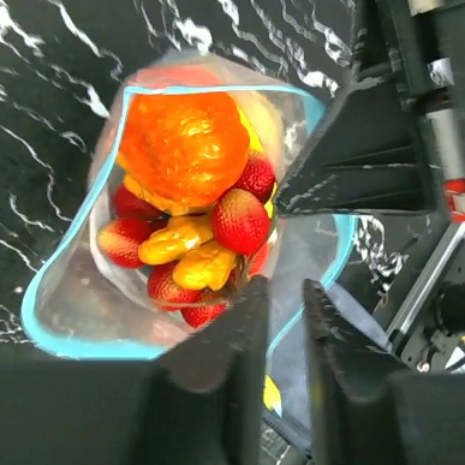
### Does the round orange-red fruit at (182, 148) appear on the left or right relative to the tool tip?
[A] left
[B] right
A

### What forward distance along the gripper's axis separates the fingertips from the round orange-red fruit at (182, 148)?
[A] 11.0 cm
[B] 6.3 cm
A

